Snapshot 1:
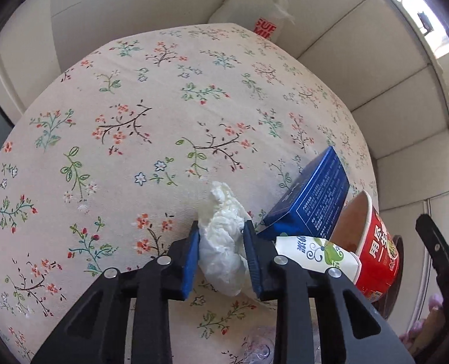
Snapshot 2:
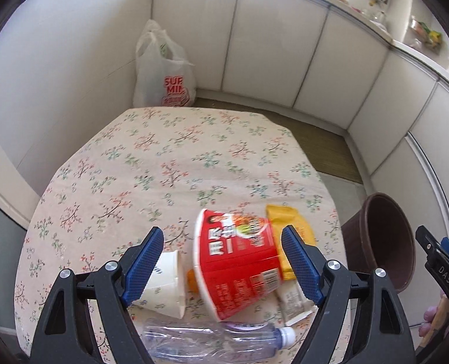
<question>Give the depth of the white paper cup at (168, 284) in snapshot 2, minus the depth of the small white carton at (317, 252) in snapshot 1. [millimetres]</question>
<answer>74</answer>
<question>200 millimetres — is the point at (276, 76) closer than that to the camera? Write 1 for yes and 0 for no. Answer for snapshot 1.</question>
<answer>0</answer>
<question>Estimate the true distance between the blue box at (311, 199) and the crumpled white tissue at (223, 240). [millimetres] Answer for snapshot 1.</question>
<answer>82</answer>
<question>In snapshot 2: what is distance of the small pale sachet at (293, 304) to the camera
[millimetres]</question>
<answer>195</answer>
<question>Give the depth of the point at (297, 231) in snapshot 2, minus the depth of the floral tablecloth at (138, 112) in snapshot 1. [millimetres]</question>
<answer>121</answer>
